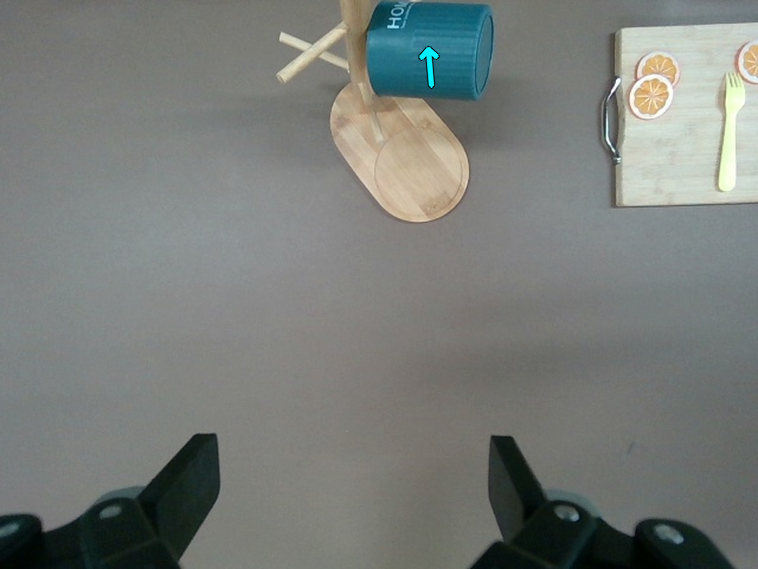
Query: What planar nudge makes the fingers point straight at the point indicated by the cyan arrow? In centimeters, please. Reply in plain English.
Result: The offset is 5.0 centimeters right and 24.6 centimeters up.
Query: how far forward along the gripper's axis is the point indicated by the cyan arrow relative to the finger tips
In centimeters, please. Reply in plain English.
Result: 24.7 centimeters or so.
